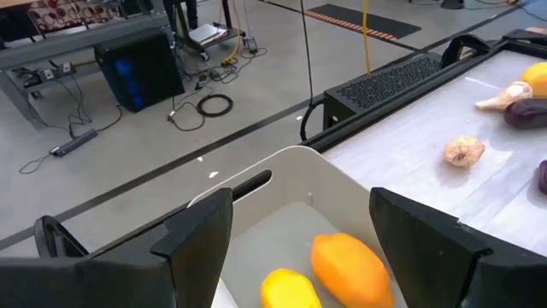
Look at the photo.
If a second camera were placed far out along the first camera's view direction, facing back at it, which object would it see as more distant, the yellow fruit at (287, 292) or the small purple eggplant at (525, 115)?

the yellow fruit

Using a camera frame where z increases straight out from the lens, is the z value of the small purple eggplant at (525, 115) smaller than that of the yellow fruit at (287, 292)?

no

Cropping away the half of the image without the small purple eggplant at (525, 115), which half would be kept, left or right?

right

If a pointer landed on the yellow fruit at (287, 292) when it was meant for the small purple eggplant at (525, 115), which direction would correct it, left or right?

right

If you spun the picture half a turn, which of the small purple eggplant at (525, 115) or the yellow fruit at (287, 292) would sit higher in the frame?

the yellow fruit

